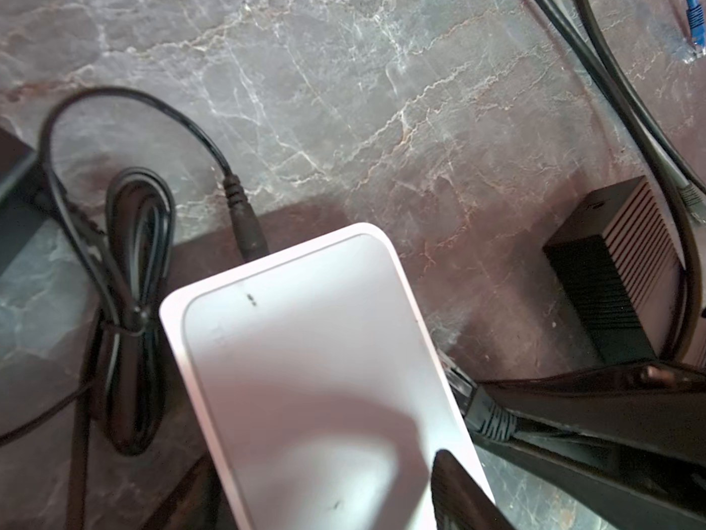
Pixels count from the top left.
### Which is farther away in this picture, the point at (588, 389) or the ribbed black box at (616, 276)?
Probably the ribbed black box at (616, 276).

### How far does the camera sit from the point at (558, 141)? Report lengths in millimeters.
Looks like 221 millimeters.

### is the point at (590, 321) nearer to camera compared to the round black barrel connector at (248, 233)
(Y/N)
N.

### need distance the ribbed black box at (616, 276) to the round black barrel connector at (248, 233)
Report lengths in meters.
Straight line: 0.175 meters.

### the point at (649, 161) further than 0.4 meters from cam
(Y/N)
N.

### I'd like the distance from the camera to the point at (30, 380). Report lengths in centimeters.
Its depth is about 8.1 centimeters.

